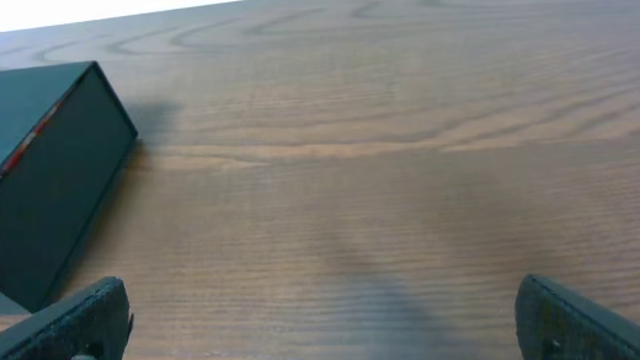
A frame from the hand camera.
depth from camera for the point at column 597, row 348
(1) 69 millimeters
(2) 22 millimeters
(3) 39 millimeters
(4) 12 millimeters
Answer:
1
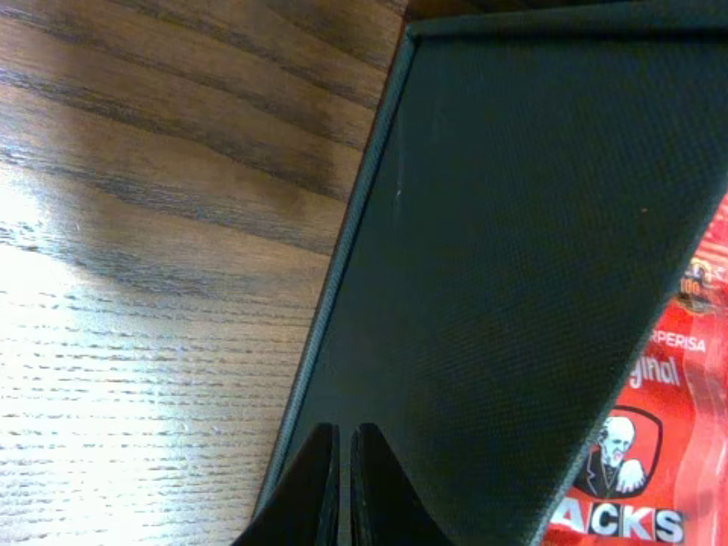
depth from camera for the point at column 175, row 88
(1) 182 millimeters
(2) 100 millimeters
(3) 330 millimeters
(4) 55 millimeters
Answer:
2
